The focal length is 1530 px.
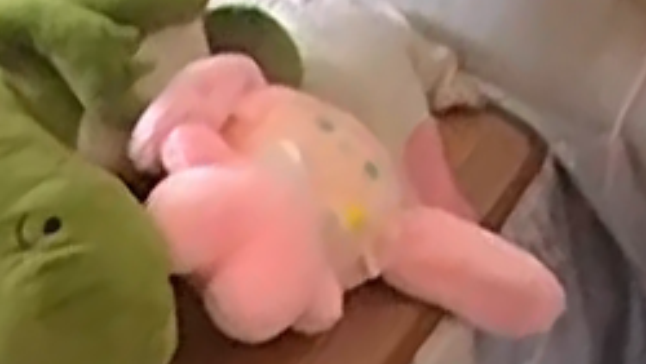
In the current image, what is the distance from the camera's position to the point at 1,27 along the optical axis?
92.3 cm

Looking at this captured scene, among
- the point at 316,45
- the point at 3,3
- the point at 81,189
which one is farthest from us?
the point at 316,45

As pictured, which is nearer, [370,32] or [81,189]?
[81,189]

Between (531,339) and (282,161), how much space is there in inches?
10.46

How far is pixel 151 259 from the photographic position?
82.7 cm

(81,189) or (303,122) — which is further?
(303,122)

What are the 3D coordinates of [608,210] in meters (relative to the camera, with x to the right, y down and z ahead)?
(0.234, 0.023, 1.259)

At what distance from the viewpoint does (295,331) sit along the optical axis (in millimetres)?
934

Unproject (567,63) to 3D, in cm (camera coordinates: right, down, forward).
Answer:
(22.3, -10.9, 140.0)

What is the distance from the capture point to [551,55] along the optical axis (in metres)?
1.400

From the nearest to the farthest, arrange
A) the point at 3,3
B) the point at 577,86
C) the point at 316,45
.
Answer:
the point at 3,3
the point at 316,45
the point at 577,86

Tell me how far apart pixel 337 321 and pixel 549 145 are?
1.271ft

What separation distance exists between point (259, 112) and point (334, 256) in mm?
100

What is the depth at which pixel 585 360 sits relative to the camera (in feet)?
3.799

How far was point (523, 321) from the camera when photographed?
101.9 cm

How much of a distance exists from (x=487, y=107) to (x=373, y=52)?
0.130 m

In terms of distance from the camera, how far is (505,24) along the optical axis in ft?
4.423

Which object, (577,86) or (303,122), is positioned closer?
(303,122)

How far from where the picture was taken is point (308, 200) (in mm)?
912

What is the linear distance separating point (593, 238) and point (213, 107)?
0.433 metres

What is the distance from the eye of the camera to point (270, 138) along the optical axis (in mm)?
922

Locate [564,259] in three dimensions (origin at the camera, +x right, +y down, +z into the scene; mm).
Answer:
(188, 60, 1192)

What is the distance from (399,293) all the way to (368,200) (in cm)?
7.1
